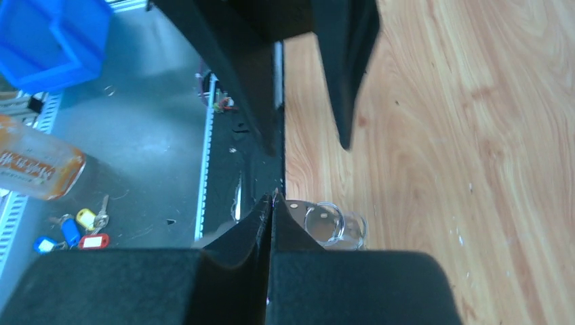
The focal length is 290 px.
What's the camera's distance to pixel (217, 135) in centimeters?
Approximately 47.0 centimeters

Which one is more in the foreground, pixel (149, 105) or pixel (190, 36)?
Pixel (190, 36)

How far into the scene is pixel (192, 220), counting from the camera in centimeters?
Approximately 42.5 centimeters

